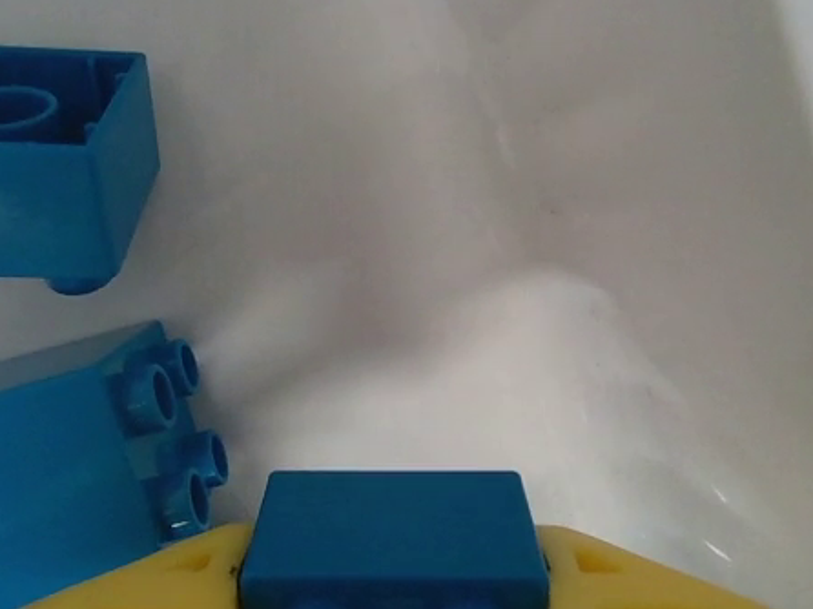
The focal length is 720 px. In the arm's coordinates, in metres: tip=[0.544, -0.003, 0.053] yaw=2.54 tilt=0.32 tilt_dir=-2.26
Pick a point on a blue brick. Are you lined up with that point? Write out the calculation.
Blue brick: at (392, 553)
Where the gripper would land: (395, 566)
Gap right in the picture ≈ 0.000 m
Gap up in the picture ≈ 0.011 m
Picture right, in the arm's axes = (cos(yaw), sin(yaw)) = (cos(2.54), sin(2.54)) = (-0.824, 0.566)
Picture up, in the arm's axes = (-sin(yaw), cos(yaw)) = (-0.566, -0.824)
Move = gap right × picture right + gap up × picture up = 0.000 × (-0.824, 0.566) + 0.011 × (-0.566, -0.824) = (-0.006, -0.009) m
New position = tip + move = (0.544, -0.003) + (-0.006, -0.009) = (0.538, -0.012) m
Distance to move = √((-0.006)² + (-0.009)²) = 0.011 m
Lined up (within 0.02 m)? 0.011 < 0.02, so yes
